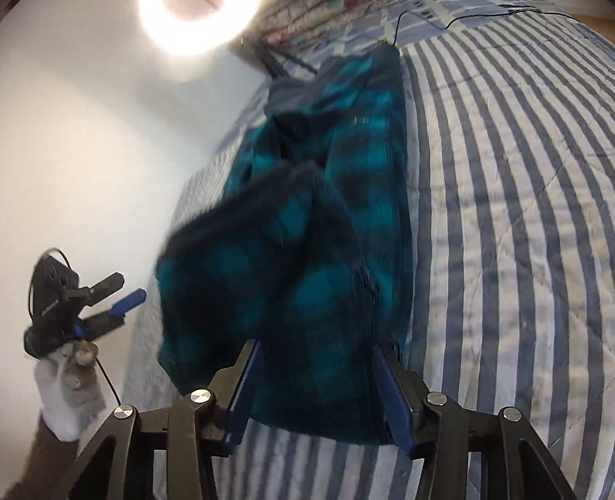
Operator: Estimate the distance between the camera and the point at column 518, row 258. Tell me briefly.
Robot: About 122 millimetres.
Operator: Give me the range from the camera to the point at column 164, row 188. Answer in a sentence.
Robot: I'd say 619 millimetres.
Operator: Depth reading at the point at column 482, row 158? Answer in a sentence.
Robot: Its depth is about 166 millimetres.
